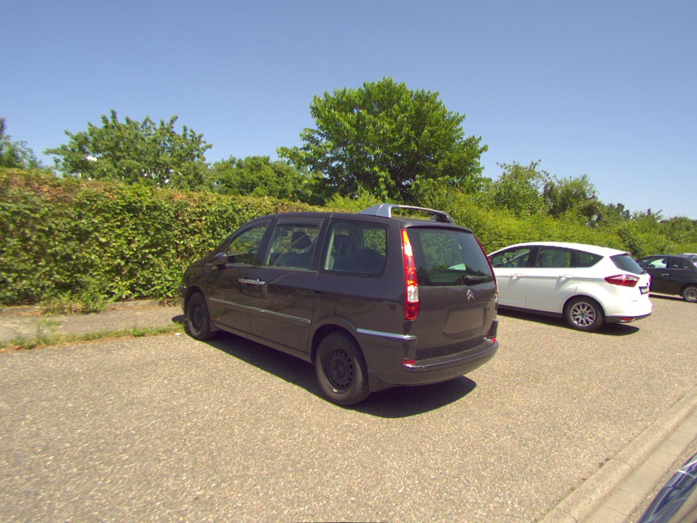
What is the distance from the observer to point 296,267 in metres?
4.40

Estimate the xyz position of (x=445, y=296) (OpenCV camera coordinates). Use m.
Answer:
(0.81, 0.28, 3.64)

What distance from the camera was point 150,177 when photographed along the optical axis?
1678 cm

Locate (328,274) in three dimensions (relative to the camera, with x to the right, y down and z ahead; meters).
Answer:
(-0.19, 0.11, 4.05)

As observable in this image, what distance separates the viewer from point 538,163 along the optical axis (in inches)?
1298

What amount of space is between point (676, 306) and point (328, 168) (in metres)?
15.5

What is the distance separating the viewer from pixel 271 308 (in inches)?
181

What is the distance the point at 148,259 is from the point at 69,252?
1.21m

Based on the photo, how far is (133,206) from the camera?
7.33m

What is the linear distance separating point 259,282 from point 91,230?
3800 millimetres

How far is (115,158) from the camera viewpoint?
1655cm

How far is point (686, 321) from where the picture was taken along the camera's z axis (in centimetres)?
970

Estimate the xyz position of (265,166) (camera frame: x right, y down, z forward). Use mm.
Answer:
(-7144, -7857, 37041)

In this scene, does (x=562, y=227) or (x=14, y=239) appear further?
(x=562, y=227)

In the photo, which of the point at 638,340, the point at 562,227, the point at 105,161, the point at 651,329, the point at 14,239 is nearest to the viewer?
the point at 14,239

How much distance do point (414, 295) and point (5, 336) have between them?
16.5 ft

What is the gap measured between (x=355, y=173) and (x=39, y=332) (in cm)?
1955

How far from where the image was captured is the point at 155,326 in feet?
19.9

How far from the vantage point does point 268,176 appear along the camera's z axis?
119 feet

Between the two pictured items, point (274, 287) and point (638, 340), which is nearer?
point (274, 287)

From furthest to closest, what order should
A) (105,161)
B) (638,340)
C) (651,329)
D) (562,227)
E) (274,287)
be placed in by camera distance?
(562,227) → (105,161) → (651,329) → (638,340) → (274,287)

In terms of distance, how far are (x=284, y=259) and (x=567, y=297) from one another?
608 centimetres
